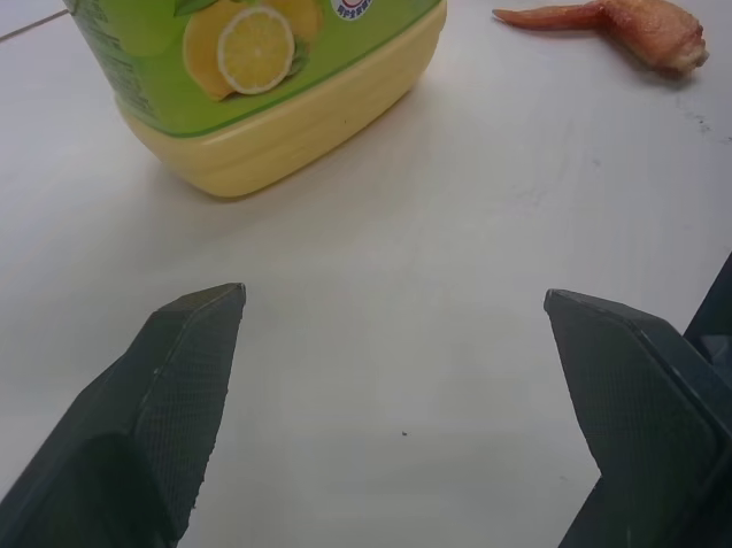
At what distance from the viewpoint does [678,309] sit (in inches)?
6.04

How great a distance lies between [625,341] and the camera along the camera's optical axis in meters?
0.072

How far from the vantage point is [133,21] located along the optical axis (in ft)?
0.410

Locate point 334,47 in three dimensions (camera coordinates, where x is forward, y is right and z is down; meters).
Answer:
(0.169, -0.012, -0.085)

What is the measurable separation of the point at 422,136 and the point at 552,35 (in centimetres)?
11.9

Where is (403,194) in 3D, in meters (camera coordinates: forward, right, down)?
(0.196, 0.016, -0.034)

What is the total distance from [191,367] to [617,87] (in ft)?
0.818

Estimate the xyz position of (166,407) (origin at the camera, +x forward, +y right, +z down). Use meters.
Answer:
(0.063, -0.028, 0.019)

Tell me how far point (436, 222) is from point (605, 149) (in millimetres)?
90

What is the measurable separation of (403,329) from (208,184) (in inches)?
3.76

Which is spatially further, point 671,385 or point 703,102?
point 703,102

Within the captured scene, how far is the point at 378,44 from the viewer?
0.182 m

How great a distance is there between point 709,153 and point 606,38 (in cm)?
10.1

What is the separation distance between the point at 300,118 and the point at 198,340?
125mm

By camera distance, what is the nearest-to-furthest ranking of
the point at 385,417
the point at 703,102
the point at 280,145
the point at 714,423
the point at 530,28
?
1. the point at 714,423
2. the point at 385,417
3. the point at 280,145
4. the point at 703,102
5. the point at 530,28

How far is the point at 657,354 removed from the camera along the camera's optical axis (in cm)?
6.6

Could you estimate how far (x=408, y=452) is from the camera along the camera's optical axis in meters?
0.127

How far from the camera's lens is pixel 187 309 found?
0.077 meters

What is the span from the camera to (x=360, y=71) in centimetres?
18.3

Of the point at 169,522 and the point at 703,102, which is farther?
the point at 703,102

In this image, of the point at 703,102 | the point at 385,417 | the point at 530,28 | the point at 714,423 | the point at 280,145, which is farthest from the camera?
the point at 530,28

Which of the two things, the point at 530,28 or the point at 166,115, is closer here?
the point at 166,115

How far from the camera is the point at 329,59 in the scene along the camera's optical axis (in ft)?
0.557
